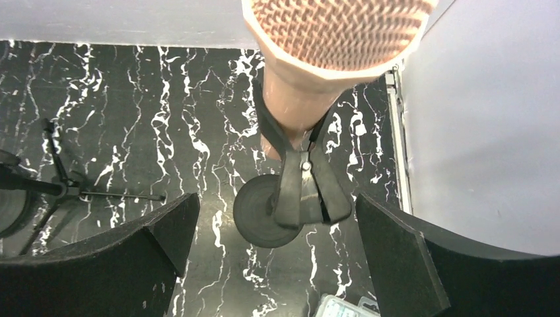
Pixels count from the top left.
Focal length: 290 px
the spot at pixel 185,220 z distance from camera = 5.1 in
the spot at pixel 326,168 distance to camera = 5.6 in
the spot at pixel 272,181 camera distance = 17.1 in
